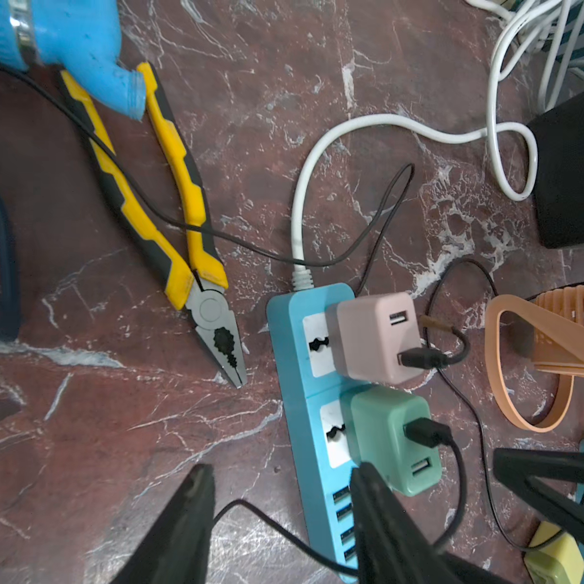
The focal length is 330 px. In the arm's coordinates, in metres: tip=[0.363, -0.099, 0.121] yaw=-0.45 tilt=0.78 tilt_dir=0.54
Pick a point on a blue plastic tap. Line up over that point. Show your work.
Blue plastic tap: pixel (66, 33)
Where the gripper would land: (192, 413)
Offset right in the image ~ -0.072 m
Offset up in the image ~ 0.166 m
Image right, in the arm's axes = (cos(yaw), sin(yaw)) = (cos(-0.45), sin(-0.45)) = (0.900, -0.435)
Image up, in the arm's axes = (-sin(yaw), cos(yaw)) = (0.435, 0.900)
Move = offset right * image right + offset up * image up = -0.072 * (0.900, -0.435) + 0.166 * (0.435, 0.900) = (0.007, 0.181) m
Goal = tip + move = (0.363, -0.099) + (0.007, 0.181) = (0.370, 0.082) m
Distance to move = sqrt(0.007**2 + 0.181**2) = 0.181 m
Lined up already (within 0.02 m)? 0.181 >= 0.02, so no
